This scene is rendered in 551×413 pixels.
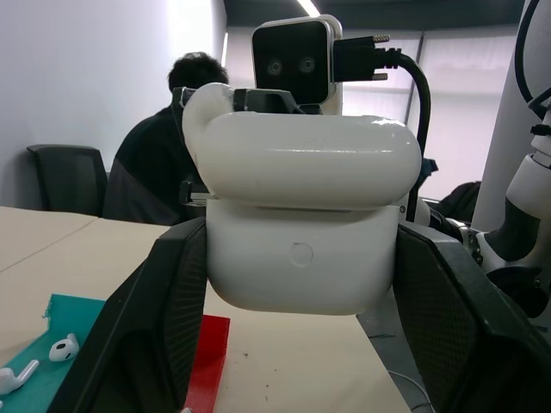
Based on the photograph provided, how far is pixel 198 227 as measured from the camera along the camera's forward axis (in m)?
0.086

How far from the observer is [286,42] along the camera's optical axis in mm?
181

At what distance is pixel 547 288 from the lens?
31.5cm

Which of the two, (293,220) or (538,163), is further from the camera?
(538,163)

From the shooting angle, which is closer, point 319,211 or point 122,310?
point 122,310

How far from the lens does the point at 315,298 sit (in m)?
0.084

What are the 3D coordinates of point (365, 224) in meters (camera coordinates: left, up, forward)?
(-0.022, -0.004, 0.084)

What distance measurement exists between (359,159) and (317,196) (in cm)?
1.2

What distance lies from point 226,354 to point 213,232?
223 mm

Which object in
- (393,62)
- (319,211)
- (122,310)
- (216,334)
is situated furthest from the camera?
(216,334)

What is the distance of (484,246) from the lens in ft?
1.067

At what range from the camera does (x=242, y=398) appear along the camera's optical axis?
0.232 metres

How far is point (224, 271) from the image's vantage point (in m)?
0.086

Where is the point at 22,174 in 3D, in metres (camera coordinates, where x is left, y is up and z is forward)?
(0.687, 0.090, 0.914)

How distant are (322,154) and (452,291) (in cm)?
3.8

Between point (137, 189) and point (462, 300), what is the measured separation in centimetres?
97.5

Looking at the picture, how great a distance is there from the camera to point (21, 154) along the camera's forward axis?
2.976ft

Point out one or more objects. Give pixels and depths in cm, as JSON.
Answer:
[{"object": "case", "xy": [302, 223], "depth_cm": 8.4}]
